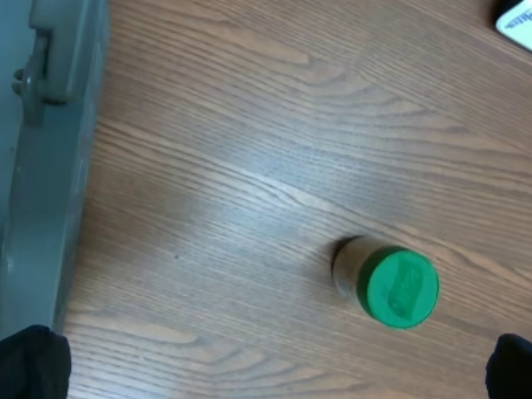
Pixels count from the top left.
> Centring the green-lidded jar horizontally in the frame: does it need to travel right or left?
Left
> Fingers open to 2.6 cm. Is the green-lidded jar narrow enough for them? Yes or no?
No
